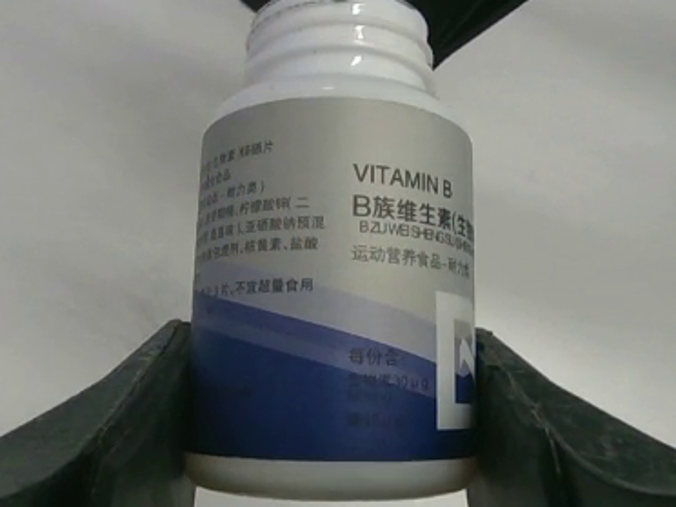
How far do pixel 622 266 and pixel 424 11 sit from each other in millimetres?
260

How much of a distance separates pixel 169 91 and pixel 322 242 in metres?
0.330

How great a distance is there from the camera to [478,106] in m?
0.434

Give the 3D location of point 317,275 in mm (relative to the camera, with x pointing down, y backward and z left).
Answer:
(3, -107, 3)

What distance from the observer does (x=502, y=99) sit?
0.438 m

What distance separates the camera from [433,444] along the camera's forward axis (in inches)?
4.17

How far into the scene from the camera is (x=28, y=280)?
0.355 meters

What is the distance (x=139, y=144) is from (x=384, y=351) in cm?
32.0

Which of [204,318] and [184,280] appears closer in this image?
[204,318]

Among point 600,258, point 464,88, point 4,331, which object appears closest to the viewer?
point 4,331

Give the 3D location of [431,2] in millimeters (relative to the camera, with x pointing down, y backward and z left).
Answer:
(-67, -191, -25)

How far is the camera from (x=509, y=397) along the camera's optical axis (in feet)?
0.334

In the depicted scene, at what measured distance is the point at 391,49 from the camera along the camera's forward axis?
12.3cm

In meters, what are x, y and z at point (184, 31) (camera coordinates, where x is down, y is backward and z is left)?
(-0.133, -0.430, 0.092)

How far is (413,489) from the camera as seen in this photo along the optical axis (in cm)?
10.4

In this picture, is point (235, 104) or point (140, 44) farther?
point (140, 44)

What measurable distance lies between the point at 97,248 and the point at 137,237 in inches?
0.81

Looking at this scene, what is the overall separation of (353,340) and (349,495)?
0.022 m

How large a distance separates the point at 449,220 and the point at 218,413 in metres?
0.048

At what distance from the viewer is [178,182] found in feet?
1.272

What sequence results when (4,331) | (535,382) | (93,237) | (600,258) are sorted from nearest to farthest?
(535,382) < (4,331) < (93,237) < (600,258)

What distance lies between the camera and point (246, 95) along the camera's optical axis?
11.9 centimetres
